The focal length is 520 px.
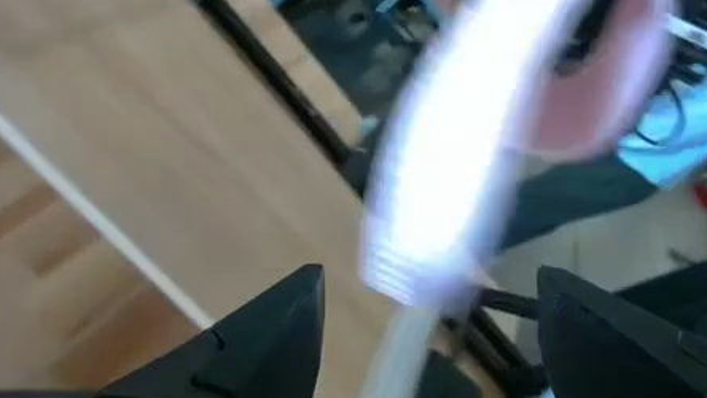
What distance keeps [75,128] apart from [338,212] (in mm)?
213

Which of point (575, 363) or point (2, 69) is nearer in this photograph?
point (575, 363)

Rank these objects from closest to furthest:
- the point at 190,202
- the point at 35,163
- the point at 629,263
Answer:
the point at 35,163
the point at 190,202
the point at 629,263

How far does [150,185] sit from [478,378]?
57.3 cm

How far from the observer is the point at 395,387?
1.341ft

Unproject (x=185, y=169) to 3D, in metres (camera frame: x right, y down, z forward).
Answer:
(-0.114, -0.020, 0.362)

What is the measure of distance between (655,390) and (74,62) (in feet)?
1.19

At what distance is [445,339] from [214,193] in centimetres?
46.2

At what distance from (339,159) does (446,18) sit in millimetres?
992

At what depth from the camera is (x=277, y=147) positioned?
440 mm

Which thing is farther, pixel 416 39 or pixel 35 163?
pixel 416 39

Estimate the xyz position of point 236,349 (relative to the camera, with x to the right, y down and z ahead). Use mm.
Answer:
(-15, 20, 70)

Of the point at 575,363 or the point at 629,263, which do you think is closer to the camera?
the point at 575,363

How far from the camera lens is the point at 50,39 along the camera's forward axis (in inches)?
13.05

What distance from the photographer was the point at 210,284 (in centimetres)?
33.4

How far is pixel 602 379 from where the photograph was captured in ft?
0.25

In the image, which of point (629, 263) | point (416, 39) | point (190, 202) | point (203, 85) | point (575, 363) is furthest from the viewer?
point (629, 263)

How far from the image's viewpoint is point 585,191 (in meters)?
0.68

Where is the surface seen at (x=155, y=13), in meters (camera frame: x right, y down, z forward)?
(-0.150, -0.141, 0.404)

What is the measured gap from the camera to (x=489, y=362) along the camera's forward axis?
2.514 feet

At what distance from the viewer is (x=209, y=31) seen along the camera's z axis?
1.446ft

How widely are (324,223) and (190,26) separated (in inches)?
7.61

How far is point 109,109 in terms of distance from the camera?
34.0 cm
